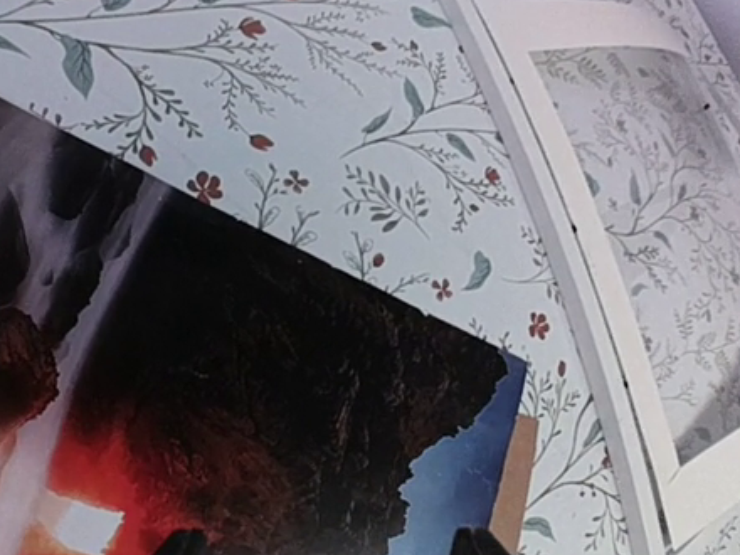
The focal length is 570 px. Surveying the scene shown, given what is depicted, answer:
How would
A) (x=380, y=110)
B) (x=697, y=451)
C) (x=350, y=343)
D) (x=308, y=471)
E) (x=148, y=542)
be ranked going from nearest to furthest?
(x=148, y=542)
(x=308, y=471)
(x=350, y=343)
(x=380, y=110)
(x=697, y=451)

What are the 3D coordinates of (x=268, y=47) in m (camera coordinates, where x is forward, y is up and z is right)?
(0.292, 0.125, -0.054)

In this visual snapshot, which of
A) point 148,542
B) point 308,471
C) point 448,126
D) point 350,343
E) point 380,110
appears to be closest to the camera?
point 148,542

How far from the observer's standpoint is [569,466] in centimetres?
30.3

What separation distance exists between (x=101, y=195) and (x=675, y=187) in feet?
1.445

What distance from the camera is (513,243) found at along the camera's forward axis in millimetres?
331

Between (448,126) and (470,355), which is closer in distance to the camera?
(470,355)

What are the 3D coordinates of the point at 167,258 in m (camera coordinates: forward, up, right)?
(0.233, 0.008, -0.086)

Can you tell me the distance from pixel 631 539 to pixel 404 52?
335 millimetres

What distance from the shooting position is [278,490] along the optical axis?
225 mm

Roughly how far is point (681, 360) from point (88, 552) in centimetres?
39.4

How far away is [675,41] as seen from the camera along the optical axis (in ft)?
1.821

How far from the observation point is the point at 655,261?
0.397 metres

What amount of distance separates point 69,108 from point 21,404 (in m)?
0.135

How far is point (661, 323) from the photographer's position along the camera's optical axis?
0.380 meters

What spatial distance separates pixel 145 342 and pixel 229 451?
56 mm

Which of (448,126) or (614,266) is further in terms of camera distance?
(614,266)

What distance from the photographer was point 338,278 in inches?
10.54

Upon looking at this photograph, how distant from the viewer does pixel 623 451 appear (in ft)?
1.021

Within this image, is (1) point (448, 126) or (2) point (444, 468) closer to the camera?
(2) point (444, 468)

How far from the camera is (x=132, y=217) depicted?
0.230 meters

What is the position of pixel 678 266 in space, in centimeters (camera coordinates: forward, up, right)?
(41.1, 0.8, 24.5)

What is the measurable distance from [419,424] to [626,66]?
39.8cm
